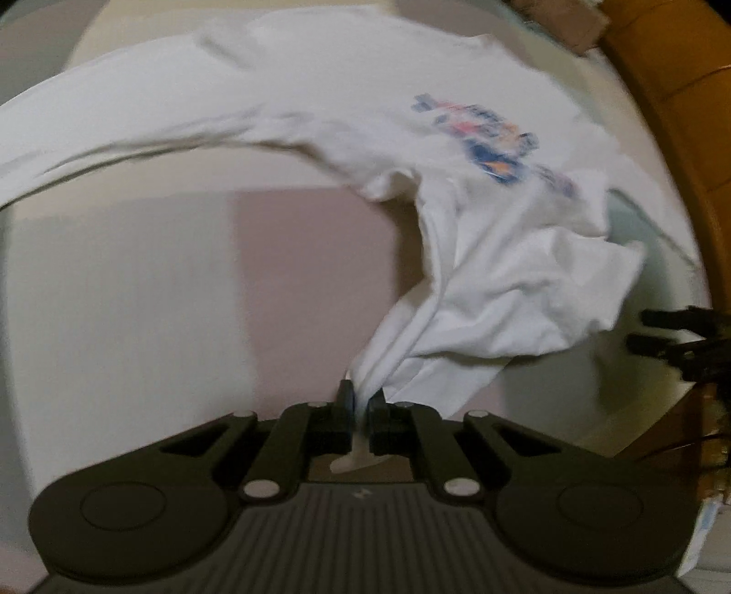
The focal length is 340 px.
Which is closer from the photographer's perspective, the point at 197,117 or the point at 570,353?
the point at 197,117

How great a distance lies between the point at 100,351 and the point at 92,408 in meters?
0.032

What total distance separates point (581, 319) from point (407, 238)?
0.411 ft

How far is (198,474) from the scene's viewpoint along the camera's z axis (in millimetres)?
63

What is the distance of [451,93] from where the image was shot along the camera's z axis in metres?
0.267

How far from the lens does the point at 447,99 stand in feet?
0.861

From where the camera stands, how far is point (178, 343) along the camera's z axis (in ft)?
0.519

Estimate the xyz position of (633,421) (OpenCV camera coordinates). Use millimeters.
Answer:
(310, 128, 278)

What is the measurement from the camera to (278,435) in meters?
0.083

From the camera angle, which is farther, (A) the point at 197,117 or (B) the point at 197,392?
(A) the point at 197,117

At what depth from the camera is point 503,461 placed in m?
0.068

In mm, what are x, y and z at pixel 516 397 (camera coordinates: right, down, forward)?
(112, 64, 220)

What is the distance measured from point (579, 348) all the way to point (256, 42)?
0.384 m

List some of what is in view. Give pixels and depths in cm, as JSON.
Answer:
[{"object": "cloth", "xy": [502, 283], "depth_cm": 16.7}]

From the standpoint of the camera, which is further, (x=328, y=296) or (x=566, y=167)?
(x=566, y=167)

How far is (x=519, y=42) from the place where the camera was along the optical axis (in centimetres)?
37.1

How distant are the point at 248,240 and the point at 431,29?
13.31 inches

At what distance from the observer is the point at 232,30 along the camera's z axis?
20.5cm
